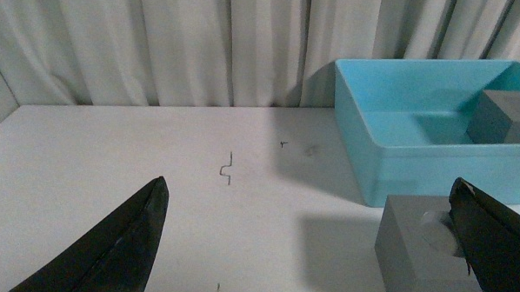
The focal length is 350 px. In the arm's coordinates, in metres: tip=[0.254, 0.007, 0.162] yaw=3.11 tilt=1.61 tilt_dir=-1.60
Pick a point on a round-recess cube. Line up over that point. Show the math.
Round-recess cube: pixel (423, 259)
Where the gripper would land: below the picture
Offset right in the picture ~ 0.123 m
Offset up in the picture ~ 0.111 m
Picture right, in the arm's axes = (cos(yaw), sin(yaw)) = (cos(3.11), sin(3.11)) = (-1.000, 0.032)
Picture up, in the arm's axes = (-sin(yaw), cos(yaw)) = (-0.032, -1.000)
Move = offset right * picture right + offset up * picture up = 0.123 * (-1.000, 0.032) + 0.111 * (-0.032, -1.000) = (-0.127, -0.107) m
New position = tip + move = (0.254, 0.007) + (-0.127, -0.107) = (0.127, -0.100) m
Length of the move = sqrt((-0.127)**2 + (-0.107)**2) = 0.166 m
Lined up before the move (within 0.02 m)? 0.166 >= 0.02, so no
